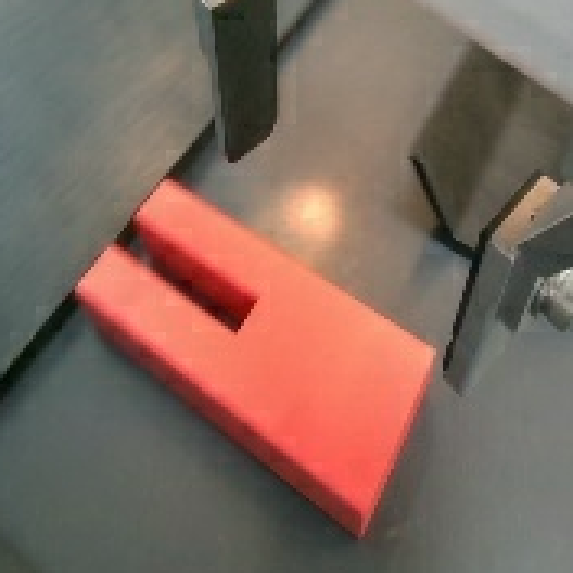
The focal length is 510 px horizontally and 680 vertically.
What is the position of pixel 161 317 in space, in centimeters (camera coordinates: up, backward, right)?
(-1.0, -22.6, -5.5)

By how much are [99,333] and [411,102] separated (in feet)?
0.695

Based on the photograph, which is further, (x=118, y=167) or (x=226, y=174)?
(x=226, y=174)

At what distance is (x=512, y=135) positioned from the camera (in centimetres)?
29.4

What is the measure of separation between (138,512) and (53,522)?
35 millimetres

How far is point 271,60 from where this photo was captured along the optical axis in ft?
0.514

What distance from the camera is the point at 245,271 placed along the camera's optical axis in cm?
23.6

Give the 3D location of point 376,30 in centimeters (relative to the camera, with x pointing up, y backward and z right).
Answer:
(13.3, -36.1, 6.3)

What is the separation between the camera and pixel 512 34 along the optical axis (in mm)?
64

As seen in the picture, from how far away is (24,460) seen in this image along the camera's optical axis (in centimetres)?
22.4

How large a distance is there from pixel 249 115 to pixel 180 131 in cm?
14.7

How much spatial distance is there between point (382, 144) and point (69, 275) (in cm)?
18.1

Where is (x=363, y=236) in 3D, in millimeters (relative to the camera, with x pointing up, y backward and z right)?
(20, -274, 41)

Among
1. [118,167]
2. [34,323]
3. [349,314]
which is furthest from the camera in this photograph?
[118,167]

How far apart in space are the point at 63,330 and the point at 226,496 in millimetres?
108

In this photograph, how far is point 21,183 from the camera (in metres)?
0.247

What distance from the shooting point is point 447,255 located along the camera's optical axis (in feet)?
0.868

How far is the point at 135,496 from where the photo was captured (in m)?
0.213

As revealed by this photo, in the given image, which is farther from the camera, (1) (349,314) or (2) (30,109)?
(2) (30,109)

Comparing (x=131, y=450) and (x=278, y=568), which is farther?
(x=131, y=450)

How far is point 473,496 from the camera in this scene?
204 mm

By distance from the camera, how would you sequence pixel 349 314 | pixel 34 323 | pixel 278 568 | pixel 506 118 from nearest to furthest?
pixel 278 568 → pixel 349 314 → pixel 34 323 → pixel 506 118

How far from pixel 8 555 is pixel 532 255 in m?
0.201
